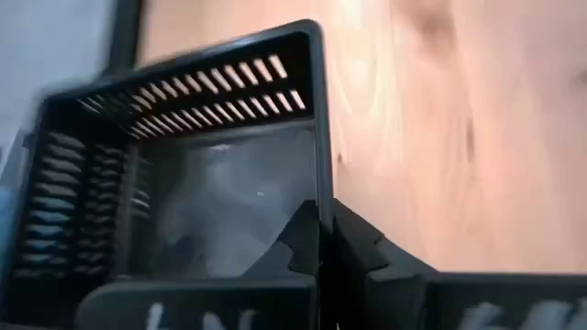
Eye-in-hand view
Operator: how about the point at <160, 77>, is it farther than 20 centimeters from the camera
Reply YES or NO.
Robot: NO
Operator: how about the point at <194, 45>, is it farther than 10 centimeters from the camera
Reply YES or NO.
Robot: YES
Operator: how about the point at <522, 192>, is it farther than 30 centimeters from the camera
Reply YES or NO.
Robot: NO
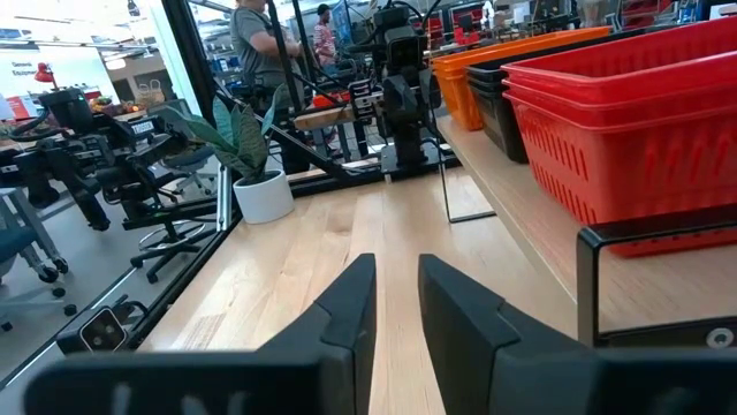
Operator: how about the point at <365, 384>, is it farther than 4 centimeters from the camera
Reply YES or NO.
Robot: YES
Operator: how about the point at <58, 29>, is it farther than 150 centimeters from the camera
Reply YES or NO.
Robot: YES
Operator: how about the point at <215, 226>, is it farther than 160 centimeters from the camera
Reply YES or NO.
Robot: NO
